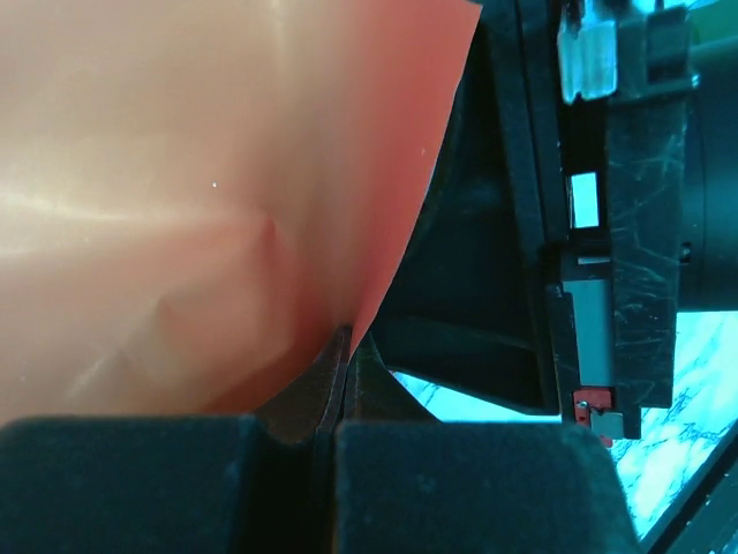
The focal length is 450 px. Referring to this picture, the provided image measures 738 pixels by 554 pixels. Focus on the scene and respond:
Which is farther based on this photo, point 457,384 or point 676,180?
point 457,384

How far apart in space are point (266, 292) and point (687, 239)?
117mm

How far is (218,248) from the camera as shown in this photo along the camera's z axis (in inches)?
5.67

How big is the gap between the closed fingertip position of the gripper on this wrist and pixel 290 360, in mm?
24

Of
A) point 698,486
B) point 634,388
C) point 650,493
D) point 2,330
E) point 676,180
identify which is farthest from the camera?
point 698,486

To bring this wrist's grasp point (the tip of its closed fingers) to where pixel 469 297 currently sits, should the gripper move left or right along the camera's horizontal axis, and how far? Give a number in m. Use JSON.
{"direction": "right", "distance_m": 0.033}

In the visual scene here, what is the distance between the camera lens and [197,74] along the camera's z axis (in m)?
0.133

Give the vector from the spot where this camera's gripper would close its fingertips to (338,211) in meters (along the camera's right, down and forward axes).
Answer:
(-0.005, -0.042, 0.000)

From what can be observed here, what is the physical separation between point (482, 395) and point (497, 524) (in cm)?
10.5

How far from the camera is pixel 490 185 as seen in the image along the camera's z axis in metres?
0.101

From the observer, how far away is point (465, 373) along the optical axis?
13.6cm

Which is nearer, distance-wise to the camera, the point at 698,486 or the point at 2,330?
the point at 2,330

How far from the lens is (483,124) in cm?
9.4

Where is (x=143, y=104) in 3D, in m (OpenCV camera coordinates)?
(-0.066, -0.051, 0.129)

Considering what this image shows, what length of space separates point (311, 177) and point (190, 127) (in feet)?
0.129

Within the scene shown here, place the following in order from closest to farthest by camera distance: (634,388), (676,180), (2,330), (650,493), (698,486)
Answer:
(676,180) → (634,388) → (2,330) → (650,493) → (698,486)

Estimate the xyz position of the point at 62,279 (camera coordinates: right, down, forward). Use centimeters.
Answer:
(-9.0, -0.1, 13.0)

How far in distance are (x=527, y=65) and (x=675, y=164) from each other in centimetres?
2.9

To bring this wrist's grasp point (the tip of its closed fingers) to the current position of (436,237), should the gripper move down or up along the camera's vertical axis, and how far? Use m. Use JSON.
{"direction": "up", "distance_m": 0.030}

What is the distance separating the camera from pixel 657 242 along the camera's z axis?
72 mm

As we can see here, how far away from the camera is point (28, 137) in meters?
0.119

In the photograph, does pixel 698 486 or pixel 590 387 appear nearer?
pixel 590 387

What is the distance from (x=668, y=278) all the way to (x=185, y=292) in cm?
12.9

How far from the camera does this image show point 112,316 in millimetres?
137

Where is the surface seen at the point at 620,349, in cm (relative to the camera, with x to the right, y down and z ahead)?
(4.8, 1.3, 8.6)

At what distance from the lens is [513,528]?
0.096ft

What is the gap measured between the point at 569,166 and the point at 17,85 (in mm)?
135
